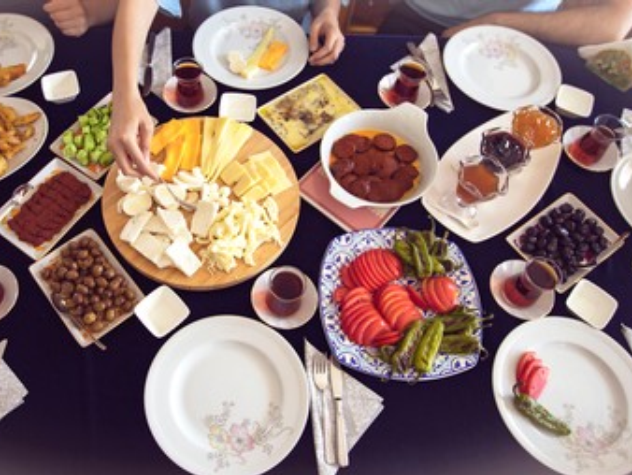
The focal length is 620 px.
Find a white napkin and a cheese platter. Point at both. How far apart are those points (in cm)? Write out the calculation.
White napkin: pixel (326, 412), depth ~ 88.1 cm
Cheese platter: pixel (217, 197), depth ~ 102.8 cm
Gap in the image plane ~ 35.6 cm
Depth gap = 102.8 - 88.1 = 14.7 cm
Straight-line distance = sqrt(gap in the image plane**2 + depth gap**2) = sqrt(35.6**2 + 14.7**2) = 38.5 cm
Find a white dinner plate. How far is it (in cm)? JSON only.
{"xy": [227, 399], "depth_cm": 90.3}
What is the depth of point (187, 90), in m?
1.150
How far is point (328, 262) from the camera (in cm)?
97.8
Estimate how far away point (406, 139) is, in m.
1.107
